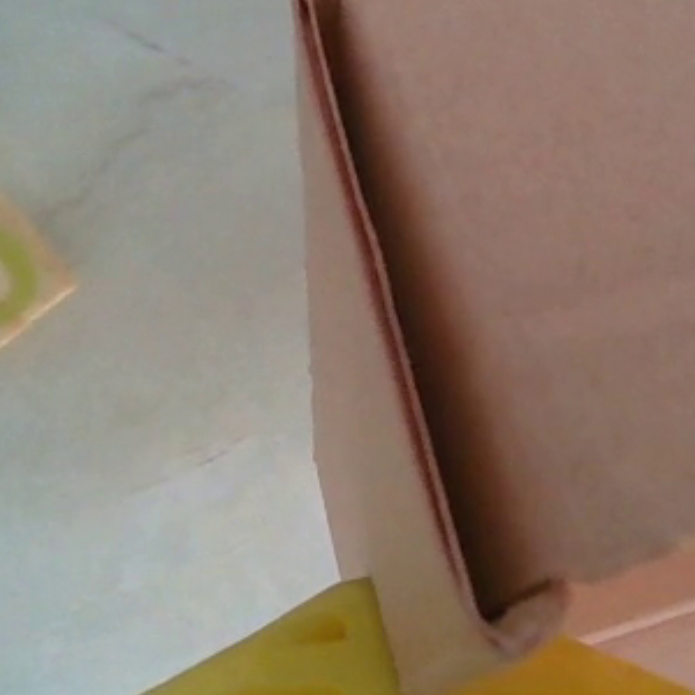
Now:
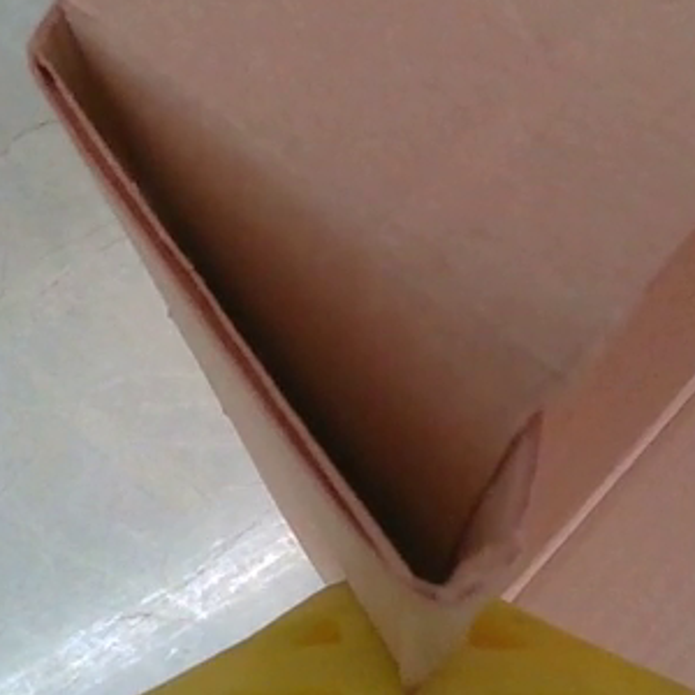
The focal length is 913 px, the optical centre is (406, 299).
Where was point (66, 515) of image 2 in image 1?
[285, 573]
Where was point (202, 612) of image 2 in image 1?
hidden
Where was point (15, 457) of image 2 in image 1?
[257, 516]
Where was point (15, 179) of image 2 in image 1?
[297, 292]
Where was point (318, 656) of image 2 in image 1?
on the gripper
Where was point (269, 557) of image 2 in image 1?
hidden
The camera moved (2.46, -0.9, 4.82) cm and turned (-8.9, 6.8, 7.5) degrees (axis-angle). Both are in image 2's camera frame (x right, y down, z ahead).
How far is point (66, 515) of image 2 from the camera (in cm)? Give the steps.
Same point in image 1: (285, 573)
Lens distortion: small
Corrected for the turn = (285, 573) rotated by (8.9, -6.8, -7.5) degrees = (206, 448)
Disparity in x = 206 - 66 = 140 px
Pixels from centre = 206 - 406 = -200 px
Depth = (focal length · move right - pixels from centre · move ahead) / disparity = (913 · 2.46 - (-200) · 4.82) / 140 = (2245.98 - (-964)) / 140 = 3209.98 / 140 = 22.9 cm
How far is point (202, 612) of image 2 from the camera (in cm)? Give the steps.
Same point in image 1: hidden, so can't triangulate
Depth by eye ≈ 25.2 cm
